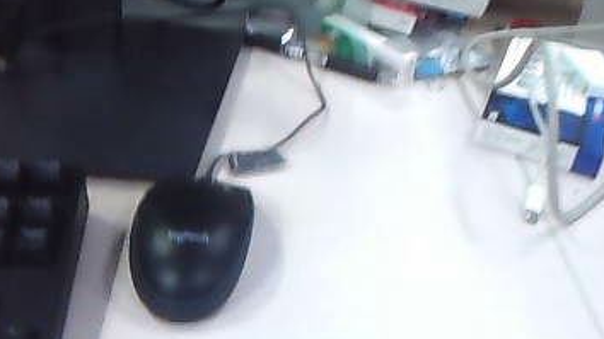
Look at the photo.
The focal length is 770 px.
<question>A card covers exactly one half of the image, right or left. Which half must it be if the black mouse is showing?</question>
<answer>Right</answer>
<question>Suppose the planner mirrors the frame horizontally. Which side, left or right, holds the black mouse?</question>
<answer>Right</answer>
